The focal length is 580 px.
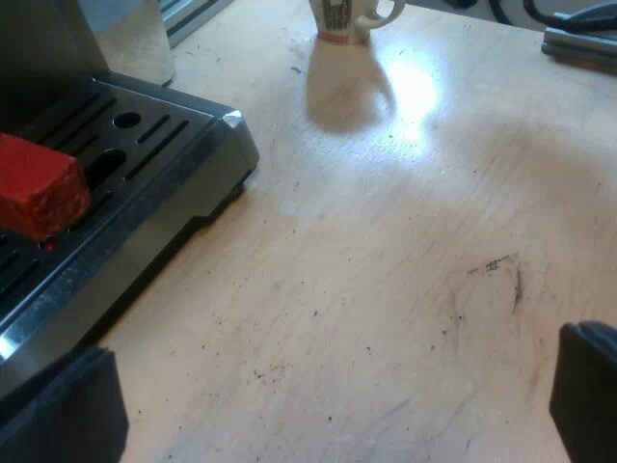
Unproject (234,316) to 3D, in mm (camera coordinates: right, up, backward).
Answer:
(-50, -43, -355)

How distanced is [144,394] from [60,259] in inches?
3.38

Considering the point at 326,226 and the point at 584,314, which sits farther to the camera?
the point at 326,226

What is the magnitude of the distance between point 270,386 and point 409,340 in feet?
0.28

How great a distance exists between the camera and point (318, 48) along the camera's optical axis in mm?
552

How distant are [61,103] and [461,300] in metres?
0.30

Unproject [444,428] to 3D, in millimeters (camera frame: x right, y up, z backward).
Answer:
(66, -95, -304)

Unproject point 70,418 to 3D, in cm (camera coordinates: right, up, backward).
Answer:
(-4.1, -2.9, -9.9)

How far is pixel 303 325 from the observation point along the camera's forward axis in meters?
0.35

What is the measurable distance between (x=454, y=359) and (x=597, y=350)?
237 millimetres

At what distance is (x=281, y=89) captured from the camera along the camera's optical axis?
0.51 metres

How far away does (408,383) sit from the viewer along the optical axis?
1.056 ft

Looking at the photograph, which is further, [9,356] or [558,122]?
[558,122]

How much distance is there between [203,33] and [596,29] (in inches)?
14.24

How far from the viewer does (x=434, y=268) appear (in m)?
0.37

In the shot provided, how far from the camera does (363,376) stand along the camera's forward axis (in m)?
0.33

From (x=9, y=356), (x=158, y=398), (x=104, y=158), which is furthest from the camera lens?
(x=104, y=158)

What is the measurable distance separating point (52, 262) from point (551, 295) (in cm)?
28.9

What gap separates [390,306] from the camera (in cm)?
35.6

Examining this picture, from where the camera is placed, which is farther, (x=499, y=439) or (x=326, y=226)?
(x=326, y=226)

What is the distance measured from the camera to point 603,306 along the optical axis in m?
0.35

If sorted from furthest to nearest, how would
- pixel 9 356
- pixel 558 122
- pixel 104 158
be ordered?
pixel 558 122
pixel 104 158
pixel 9 356

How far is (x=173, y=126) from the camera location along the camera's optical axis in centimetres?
39.2
